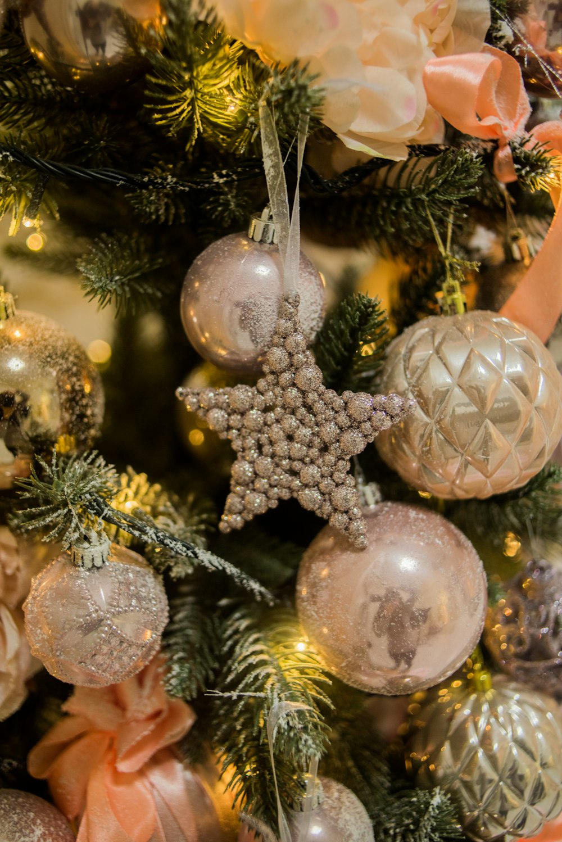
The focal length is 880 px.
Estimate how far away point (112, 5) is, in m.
0.353
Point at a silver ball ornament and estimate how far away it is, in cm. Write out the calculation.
Position in the image: (394, 600)
Endpoints: (308, 635), (481, 563)
Apparent size = √((481 - 308)² + (635 - 563)²) = 187 px
True size ≈ 7.8 cm
Depth = focal length × true size / apparent size = 880 × 7.8 / 187 = 36.7 cm
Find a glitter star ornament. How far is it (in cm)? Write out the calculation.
Position in the image: (294, 434)
Endpoints: (281, 300), (357, 546)
Apparent size = √((357 - 281)² + (546 - 300)²) = 257 px
True size ≈ 10.5 cm
Depth = focal length × true size / apparent size = 880 × 10.5 / 257 = 36.0 cm
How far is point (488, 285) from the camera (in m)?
0.452
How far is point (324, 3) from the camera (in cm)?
32.7
